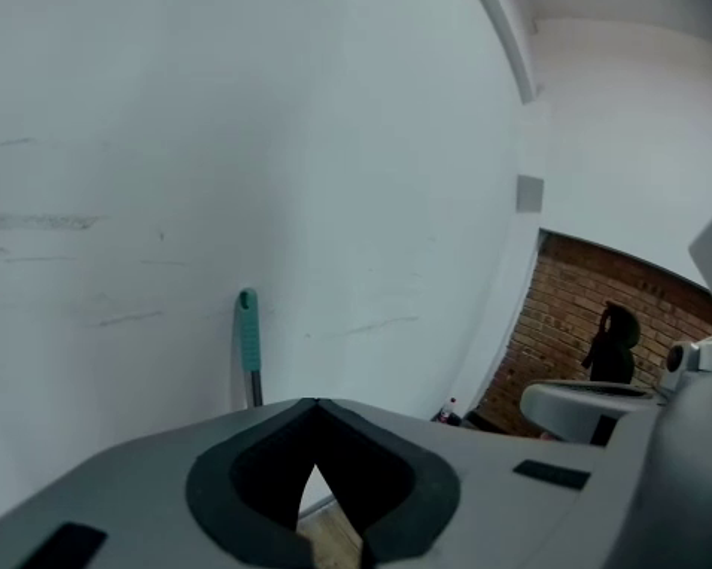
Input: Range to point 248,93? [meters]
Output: 0.177
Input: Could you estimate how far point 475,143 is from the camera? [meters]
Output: 0.597
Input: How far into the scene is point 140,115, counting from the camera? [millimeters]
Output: 114
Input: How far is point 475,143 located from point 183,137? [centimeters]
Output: 74.3
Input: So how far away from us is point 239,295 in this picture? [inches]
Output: 9.5
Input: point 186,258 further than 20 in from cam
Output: no
